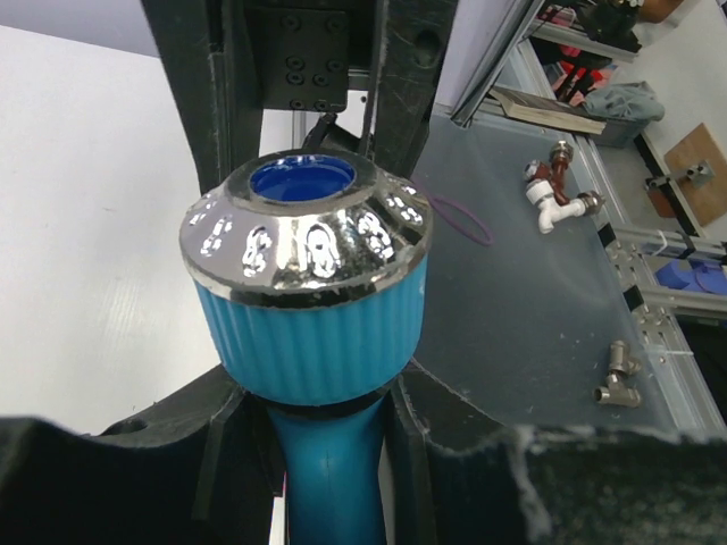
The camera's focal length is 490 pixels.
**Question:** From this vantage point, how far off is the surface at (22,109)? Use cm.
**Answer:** About 59.6 cm.

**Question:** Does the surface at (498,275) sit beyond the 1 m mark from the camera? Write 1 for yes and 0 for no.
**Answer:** 0

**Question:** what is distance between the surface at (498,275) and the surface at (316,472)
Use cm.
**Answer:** About 62.9 cm apart.

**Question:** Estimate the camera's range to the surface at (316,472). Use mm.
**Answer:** It's roughly 96 mm from the lens.

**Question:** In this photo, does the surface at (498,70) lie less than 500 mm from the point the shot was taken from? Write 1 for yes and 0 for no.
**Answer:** 0

